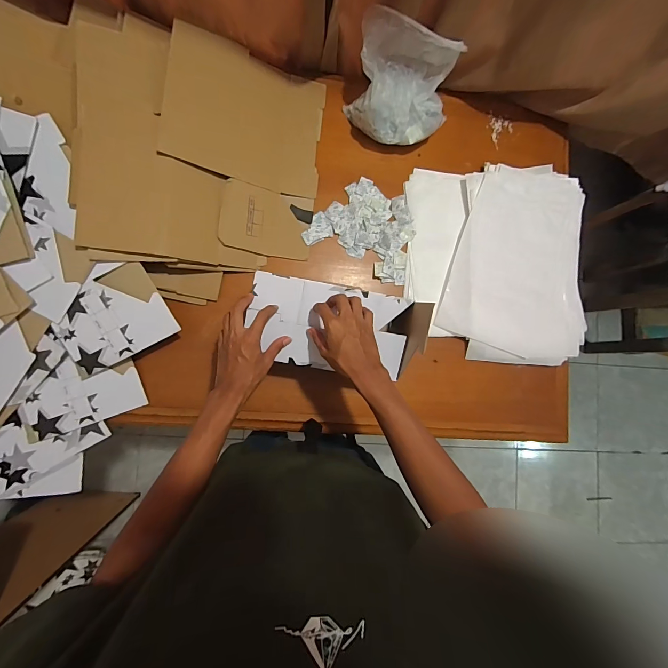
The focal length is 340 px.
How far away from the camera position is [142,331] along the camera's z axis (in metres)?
0.612

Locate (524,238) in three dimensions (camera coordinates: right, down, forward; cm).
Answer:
(42.7, -21.6, 75.9)

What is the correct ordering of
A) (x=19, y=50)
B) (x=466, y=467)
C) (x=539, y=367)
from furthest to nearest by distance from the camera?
(x=466, y=467) → (x=539, y=367) → (x=19, y=50)

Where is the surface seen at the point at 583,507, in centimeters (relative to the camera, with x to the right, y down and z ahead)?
(116.6, 80.8, 162.0)

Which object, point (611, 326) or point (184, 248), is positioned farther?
point (611, 326)

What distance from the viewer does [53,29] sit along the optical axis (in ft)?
1.833

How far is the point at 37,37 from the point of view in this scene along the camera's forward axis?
552 mm

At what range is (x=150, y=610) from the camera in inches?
14.18

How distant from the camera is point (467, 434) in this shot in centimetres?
75.9

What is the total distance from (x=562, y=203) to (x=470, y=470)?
1207 millimetres

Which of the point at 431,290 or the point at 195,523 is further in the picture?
the point at 431,290

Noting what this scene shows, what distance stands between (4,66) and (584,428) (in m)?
2.280

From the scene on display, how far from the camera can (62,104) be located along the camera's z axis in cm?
56.0

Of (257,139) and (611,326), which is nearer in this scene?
(257,139)

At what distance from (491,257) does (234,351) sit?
0.584 meters

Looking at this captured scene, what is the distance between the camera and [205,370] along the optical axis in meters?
0.701

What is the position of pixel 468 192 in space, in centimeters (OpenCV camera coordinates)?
(29.7, -31.3, 74.2)

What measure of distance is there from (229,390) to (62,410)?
1.241 feet

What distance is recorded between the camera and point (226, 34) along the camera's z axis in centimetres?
63.7

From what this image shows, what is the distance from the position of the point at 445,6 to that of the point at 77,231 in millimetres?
747

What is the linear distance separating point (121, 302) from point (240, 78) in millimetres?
507

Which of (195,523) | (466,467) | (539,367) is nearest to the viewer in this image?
(195,523)

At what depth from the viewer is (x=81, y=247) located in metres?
0.567
